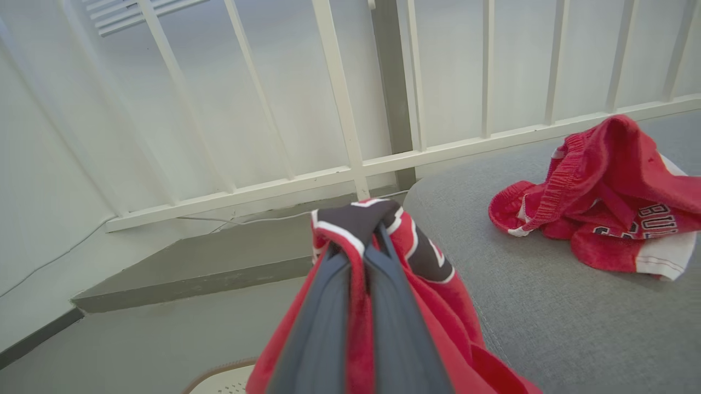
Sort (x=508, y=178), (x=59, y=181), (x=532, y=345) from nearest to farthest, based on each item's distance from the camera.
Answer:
(x=532, y=345), (x=508, y=178), (x=59, y=181)

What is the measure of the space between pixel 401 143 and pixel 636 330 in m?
0.82

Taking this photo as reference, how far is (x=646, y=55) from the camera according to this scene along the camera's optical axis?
2.387 ft

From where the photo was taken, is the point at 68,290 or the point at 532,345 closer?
the point at 532,345

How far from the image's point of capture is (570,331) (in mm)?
208

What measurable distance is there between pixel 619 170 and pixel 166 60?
0.84 metres

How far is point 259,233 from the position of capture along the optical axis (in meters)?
0.94

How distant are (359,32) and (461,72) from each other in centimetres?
36.7

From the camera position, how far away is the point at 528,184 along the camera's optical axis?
0.30 meters

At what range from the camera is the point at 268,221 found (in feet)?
3.27

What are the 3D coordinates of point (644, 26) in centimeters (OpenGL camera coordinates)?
(80.5, 46.7, -67.8)

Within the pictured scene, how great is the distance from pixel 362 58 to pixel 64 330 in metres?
1.31

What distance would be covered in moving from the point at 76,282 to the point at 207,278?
0.46m

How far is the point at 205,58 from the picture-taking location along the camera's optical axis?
0.84m

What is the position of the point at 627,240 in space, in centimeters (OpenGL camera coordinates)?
(24.6, -3.9, -22.8)

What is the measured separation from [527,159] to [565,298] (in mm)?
269

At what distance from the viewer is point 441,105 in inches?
37.37

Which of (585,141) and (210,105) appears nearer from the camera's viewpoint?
(585,141)

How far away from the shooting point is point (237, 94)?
909mm

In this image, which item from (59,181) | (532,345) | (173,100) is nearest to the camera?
(532,345)

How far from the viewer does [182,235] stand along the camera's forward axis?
1.02 metres

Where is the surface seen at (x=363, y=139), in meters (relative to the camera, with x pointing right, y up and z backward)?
(0.048, 0.211, -1.005)

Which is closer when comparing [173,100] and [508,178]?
[508,178]
